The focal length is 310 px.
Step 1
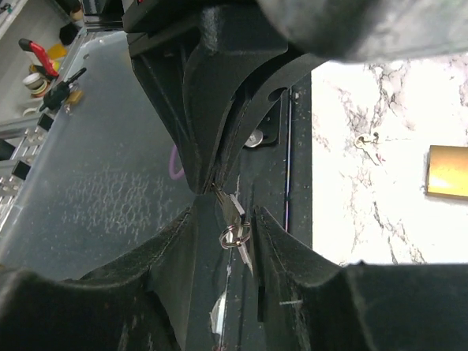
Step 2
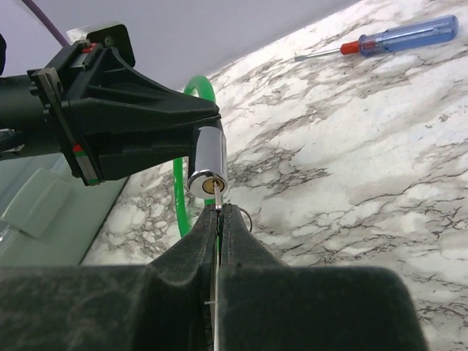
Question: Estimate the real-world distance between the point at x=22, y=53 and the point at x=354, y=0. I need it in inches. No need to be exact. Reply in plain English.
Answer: Around 27 in, point to point.

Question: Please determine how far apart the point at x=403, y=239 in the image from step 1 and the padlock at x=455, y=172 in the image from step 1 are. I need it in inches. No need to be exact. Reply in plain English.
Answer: It comes to 3 in.

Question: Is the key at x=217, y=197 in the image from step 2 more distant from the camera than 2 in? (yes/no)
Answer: Yes.

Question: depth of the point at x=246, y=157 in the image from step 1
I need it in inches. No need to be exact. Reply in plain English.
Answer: Roughly 17 in.

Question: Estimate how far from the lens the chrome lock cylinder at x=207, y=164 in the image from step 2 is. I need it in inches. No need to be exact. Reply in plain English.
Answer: I'd say 6 in.

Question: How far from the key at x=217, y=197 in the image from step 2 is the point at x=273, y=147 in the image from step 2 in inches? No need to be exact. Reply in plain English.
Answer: I get 9 in.

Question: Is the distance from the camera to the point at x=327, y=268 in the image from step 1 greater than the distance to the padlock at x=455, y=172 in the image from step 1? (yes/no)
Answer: No.

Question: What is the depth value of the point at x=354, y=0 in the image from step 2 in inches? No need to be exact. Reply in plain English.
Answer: Close to 19 in.

